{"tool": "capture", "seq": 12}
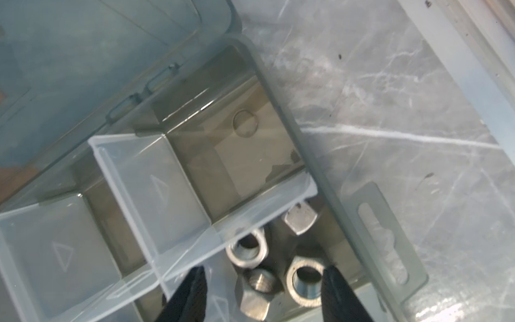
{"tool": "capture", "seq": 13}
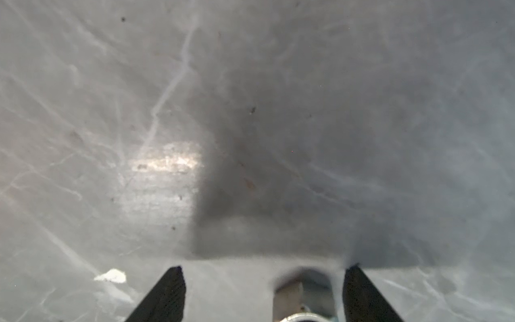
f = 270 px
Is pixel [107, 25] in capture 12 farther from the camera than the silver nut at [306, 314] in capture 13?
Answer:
Yep.
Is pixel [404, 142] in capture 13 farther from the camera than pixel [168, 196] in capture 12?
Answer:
Nope.
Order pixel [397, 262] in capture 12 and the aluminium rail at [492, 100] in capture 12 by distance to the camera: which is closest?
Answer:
pixel [397, 262] in capture 12
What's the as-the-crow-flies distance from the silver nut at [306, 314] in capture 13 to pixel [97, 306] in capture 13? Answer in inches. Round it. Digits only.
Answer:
4
